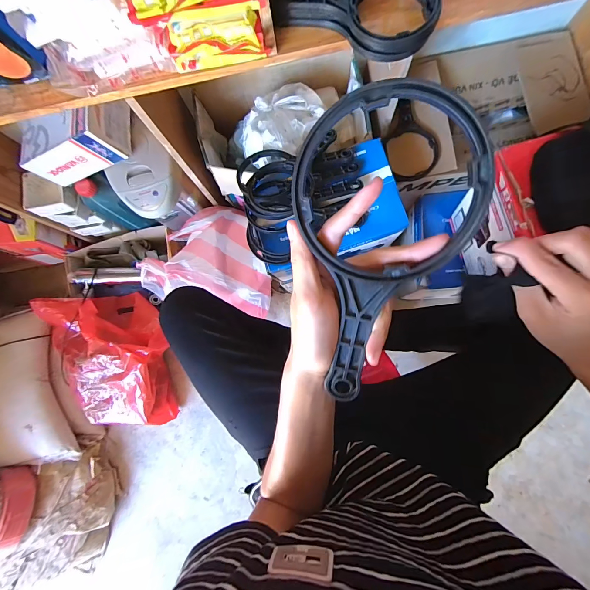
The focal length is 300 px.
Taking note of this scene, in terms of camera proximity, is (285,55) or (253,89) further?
(253,89)

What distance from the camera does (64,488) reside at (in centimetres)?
101.4

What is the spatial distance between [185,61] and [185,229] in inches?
19.97

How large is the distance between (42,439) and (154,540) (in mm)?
526

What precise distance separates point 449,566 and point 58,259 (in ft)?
4.202

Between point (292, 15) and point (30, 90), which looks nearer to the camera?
point (292, 15)

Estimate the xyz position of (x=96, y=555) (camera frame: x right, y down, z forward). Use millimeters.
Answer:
(-721, 950, 1090)

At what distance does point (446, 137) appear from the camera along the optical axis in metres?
0.697

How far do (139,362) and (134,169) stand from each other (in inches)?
21.80

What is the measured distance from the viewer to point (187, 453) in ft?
3.597

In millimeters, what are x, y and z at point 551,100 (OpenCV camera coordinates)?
(595, -451, 694)

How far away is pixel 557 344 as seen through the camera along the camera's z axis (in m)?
0.275

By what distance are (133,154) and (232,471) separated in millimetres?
1052

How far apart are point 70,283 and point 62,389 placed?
1.181 ft

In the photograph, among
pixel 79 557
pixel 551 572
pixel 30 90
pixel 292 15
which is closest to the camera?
pixel 551 572

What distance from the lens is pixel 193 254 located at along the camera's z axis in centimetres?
76.1

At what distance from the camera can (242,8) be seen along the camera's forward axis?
40.2 centimetres

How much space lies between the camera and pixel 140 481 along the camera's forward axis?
3.587 feet

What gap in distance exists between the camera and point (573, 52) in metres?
0.705

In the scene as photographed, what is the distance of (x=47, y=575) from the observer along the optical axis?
3.325 ft

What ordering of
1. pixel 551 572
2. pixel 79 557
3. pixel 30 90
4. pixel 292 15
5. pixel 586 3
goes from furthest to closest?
pixel 79 557, pixel 586 3, pixel 30 90, pixel 292 15, pixel 551 572

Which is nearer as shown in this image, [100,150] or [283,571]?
[283,571]

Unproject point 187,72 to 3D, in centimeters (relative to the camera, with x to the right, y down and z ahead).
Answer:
(-16.8, -34.8, 46.8)
